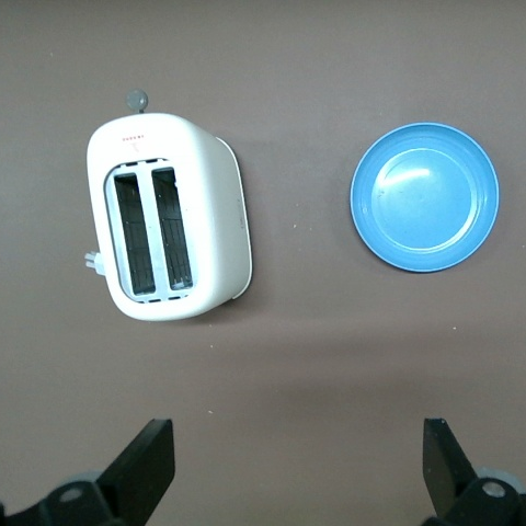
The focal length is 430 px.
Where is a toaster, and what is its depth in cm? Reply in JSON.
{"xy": [173, 258], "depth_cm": 46.4}
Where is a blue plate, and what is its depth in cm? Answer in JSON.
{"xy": [424, 192], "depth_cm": 58.3}
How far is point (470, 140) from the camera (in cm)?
55.9
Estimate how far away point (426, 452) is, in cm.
14.6
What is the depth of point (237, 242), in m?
0.526
